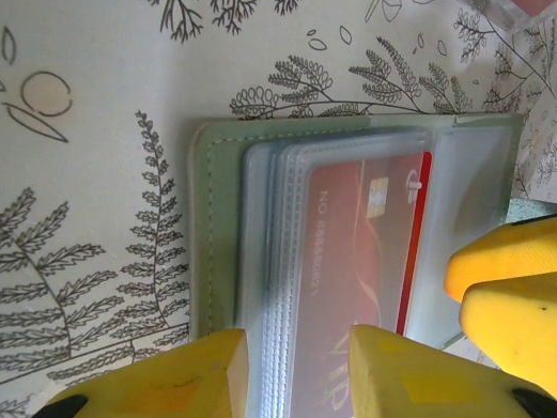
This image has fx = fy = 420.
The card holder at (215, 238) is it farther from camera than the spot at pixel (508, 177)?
No
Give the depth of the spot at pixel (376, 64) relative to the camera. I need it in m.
0.117 metres
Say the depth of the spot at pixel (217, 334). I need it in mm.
88 millimetres
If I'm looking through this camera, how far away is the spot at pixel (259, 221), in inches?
3.7 inches
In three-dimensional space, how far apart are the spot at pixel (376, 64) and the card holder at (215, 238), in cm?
6.8 centimetres
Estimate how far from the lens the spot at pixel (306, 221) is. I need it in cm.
9.6 centimetres
